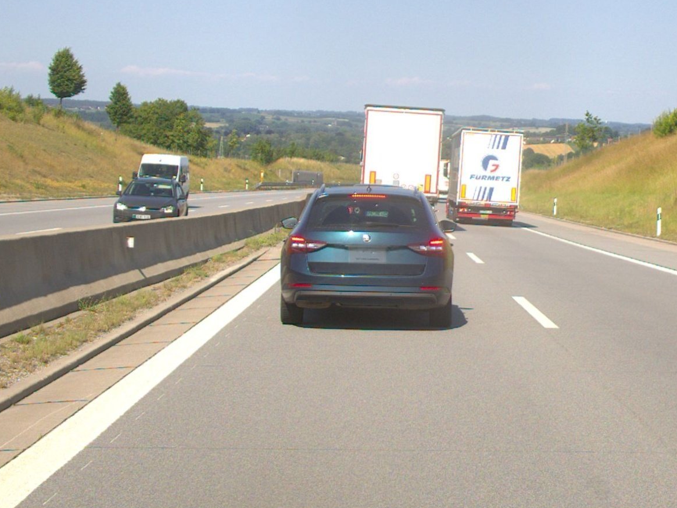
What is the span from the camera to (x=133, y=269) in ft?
83.1

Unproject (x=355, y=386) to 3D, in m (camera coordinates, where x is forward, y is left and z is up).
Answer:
(14.95, -0.13, -0.98)

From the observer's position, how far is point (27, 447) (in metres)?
11.6

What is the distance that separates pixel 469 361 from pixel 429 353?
886 millimetres

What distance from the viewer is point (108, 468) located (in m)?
10.7

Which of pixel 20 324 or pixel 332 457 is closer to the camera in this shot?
pixel 332 457

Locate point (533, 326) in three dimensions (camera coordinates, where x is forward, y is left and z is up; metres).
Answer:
(21.49, -2.11, -0.78)

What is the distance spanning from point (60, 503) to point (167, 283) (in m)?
17.8

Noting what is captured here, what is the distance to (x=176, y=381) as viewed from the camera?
49.9ft

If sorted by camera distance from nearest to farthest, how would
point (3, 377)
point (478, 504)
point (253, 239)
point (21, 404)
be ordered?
point (478, 504)
point (21, 404)
point (3, 377)
point (253, 239)

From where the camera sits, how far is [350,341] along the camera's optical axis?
18863 mm

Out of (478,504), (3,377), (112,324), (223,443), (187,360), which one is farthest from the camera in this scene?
(112,324)

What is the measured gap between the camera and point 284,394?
14.4 meters

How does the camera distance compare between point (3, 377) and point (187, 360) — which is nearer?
point (3, 377)

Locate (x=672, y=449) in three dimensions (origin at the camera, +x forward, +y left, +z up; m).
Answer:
(11.67, -1.97, -1.14)

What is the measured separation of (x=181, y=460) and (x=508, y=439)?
2130 millimetres

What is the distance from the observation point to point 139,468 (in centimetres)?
1075

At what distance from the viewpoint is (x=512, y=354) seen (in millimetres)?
18006

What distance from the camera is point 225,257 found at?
114 ft

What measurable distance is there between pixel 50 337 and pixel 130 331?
209cm

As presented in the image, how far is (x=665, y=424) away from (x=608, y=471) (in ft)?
7.37

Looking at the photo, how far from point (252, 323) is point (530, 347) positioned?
3.76 meters
